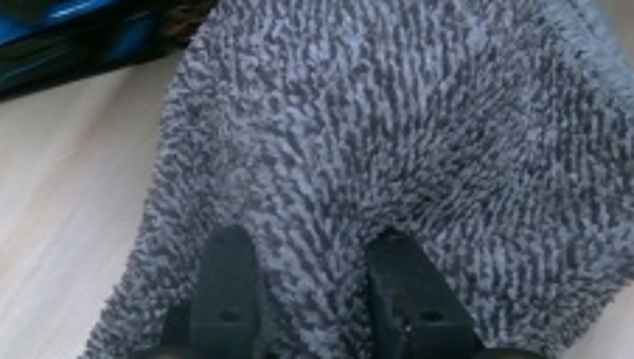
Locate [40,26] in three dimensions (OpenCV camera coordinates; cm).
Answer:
(-7.1, -3.9, 15.2)

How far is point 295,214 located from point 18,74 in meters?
0.115

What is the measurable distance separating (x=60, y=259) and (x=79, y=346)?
0.024 meters

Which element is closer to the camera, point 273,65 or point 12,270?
point 273,65

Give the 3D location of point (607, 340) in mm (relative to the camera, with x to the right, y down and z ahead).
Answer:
(75, 42, 164)

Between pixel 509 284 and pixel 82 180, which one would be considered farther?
pixel 82 180

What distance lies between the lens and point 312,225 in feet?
0.282

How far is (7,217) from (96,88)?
0.045 m

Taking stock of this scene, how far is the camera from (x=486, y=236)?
0.098 m

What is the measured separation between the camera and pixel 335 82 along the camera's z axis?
0.308 ft

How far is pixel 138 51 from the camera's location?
0.570 ft

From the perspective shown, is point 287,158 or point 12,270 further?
point 12,270

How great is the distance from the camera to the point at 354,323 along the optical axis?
0.085 m

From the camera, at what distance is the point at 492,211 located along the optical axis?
9.9 cm

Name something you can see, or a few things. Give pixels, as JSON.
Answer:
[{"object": "grey knitted cloth", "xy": [436, 138]}]

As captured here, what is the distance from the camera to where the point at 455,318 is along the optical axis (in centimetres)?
7.4

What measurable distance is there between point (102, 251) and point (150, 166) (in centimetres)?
2.7

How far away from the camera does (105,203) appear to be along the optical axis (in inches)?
6.30
